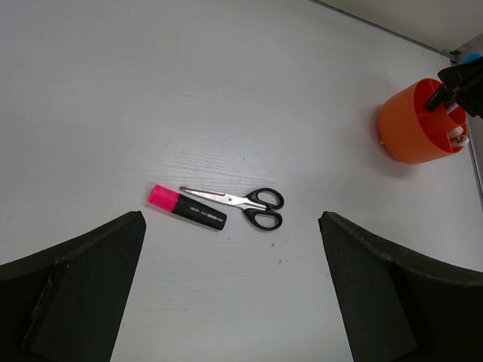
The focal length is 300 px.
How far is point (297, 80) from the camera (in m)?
0.532
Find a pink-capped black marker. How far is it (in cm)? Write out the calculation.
Location: (171, 201)
Edge pixels: (152, 193), (224, 223)
Span in the image = √((224 - 152)² + (223 - 193)²) = 78 px
Real span ≈ 10.2 cm
Distance = focal length × real span / span in the image = 300 × 10.2 / 78 = 39.2 cm
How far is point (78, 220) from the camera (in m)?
0.340
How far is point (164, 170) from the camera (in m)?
0.395
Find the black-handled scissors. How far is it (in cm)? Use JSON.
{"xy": [253, 207], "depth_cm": 43.2}
